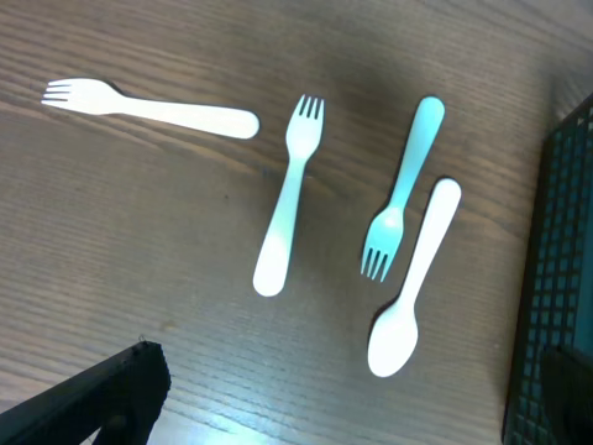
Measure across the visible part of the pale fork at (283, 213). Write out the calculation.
True size ≈ 16.0 cm
Edge pixels: (263, 296), (313, 98)
Size in the image = √((313 − 263)² + (296 − 98)²) = 204 px
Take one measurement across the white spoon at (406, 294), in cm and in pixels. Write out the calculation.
True size ≈ 15.7 cm
Edge pixels: (382, 376), (441, 179)
Size in the image = √((441 − 382)² + (376 − 179)²) = 206 px
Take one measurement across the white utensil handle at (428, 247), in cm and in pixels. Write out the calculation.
True size ≈ 10.7 cm
Edge pixels: (409, 307), (451, 179)
Size in the image = √((451 − 409)² + (307 − 179)²) = 135 px
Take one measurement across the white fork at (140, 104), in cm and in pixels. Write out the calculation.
True size ≈ 16.0 cm
Edge pixels: (46, 89), (259, 124)
Size in the image = √((259 − 46)² + (124 − 89)²) = 216 px
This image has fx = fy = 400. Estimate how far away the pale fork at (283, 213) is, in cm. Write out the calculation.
Depth = focal length × true size / size in the image = 400 × 16.0 / 204 = 31.4 cm
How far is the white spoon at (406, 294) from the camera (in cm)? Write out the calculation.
Depth = focal length × true size / size in the image = 400 × 15.7 / 206 = 30.5 cm
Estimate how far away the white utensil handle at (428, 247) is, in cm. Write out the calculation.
Depth = focal length × true size / size in the image = 400 × 10.7 / 135 = 31.7 cm
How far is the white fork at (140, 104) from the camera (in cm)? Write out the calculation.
Depth = focal length × true size / size in the image = 400 × 16.0 / 216 = 29.6 cm
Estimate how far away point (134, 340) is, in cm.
27.5
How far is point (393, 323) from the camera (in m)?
0.29
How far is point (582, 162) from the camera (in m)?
0.27
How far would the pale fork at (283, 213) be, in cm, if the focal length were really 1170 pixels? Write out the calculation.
Depth = focal length × true size / size in the image = 1170 × 16.0 / 204 = 91.8 cm
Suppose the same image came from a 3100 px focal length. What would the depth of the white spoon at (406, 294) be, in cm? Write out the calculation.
Depth = focal length × true size / size in the image = 3100 × 15.7 / 206 = 236.3 cm
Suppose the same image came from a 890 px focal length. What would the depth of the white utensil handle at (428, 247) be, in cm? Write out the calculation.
Depth = focal length × true size / size in the image = 890 × 10.7 / 135 = 70.5 cm
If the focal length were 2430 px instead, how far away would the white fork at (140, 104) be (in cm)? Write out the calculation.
Depth = focal length × true size / size in the image = 2430 × 16.0 / 216 = 180.0 cm
